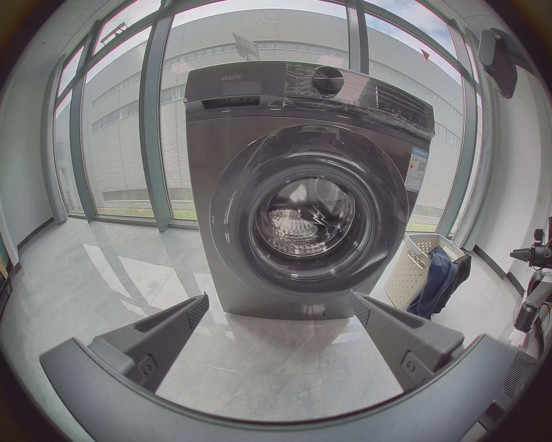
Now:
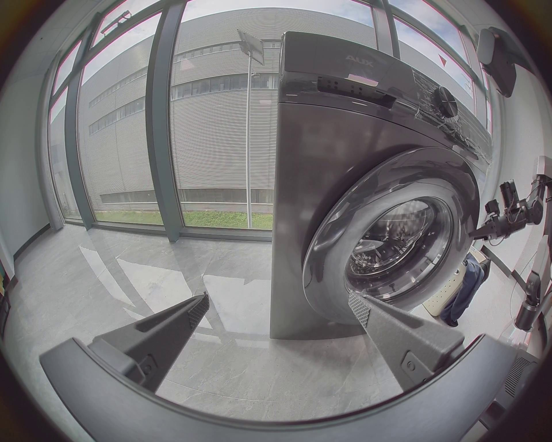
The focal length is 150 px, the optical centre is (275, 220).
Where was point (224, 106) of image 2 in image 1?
hidden
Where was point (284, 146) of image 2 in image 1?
[190, 148]
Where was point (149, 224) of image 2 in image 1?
[143, 217]
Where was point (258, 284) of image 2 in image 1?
hidden
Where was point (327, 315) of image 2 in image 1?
[250, 284]
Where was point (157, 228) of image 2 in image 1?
[149, 220]
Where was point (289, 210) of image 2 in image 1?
[199, 190]
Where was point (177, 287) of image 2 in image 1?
[159, 268]
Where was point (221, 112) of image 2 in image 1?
hidden
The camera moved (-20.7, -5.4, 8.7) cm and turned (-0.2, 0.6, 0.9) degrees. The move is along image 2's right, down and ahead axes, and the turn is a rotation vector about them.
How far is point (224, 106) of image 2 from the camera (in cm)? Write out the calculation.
In image 1: hidden, so can't triangulate
Depth by eye ≈ 74.8 cm
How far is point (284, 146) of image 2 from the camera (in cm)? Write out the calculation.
In image 1: (190, 148)
Lens distortion: too large to triangulate
Depth by eye ≈ 19.6 cm
